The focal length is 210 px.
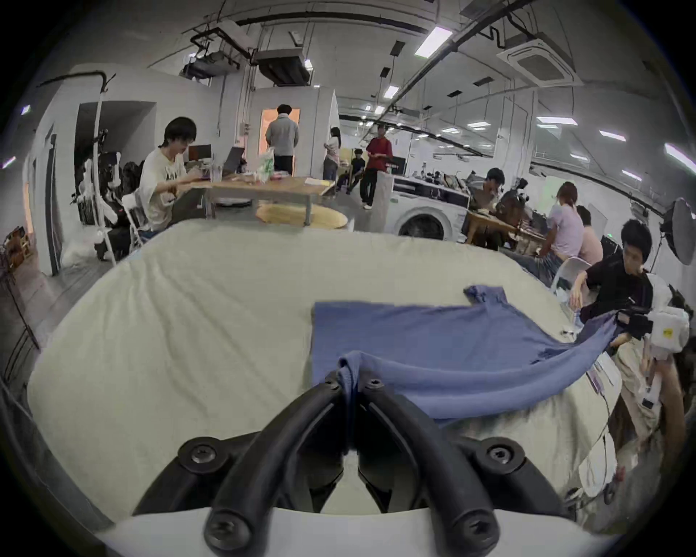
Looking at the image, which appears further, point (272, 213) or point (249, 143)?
point (249, 143)

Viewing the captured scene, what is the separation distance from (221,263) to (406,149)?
25.541ft

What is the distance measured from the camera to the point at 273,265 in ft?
1.91

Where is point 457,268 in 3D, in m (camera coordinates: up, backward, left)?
(0.044, -0.770, -0.446)

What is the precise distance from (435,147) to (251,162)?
20.786 ft

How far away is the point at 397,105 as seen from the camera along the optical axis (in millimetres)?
5599

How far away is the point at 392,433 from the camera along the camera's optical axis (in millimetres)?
61

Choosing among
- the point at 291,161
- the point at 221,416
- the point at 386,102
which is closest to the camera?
the point at 221,416

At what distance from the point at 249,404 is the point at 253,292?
0.915 ft

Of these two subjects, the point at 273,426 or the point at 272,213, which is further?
the point at 272,213

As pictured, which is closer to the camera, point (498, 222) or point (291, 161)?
point (498, 222)

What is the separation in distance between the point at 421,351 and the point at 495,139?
8.21 metres

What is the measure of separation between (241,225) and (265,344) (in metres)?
0.73

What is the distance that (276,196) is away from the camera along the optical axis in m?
0.93

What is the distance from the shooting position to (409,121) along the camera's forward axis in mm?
5961

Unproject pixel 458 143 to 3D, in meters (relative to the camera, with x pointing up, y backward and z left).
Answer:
(5.132, -5.970, -4.139)

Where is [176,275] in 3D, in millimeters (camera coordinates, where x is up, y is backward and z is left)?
(11, -452, 485)

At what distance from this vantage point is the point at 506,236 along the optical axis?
3.32 metres

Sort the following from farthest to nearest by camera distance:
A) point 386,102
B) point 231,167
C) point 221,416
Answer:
point 386,102
point 231,167
point 221,416

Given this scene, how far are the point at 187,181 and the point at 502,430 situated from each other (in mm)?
1616

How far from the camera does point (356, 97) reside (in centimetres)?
534.9

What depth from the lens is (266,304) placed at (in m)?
0.43

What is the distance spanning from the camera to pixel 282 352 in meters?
0.34
